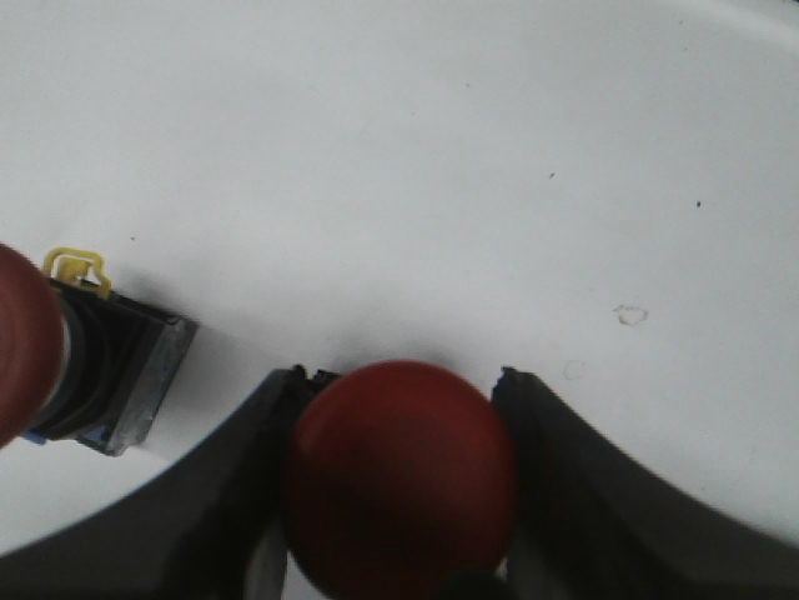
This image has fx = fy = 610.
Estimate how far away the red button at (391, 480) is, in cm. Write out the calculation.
True span ≈ 3.7 cm
Edge pixels: (285, 480), (516, 480)
Span in pixels = 516 − 285 = 231 px
Distance = focal length × true span / span in pixels = 610 × 3.7 / 231 = 9.8 cm
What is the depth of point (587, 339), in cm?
17.6
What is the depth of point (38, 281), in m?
0.10
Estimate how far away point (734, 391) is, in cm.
17.5
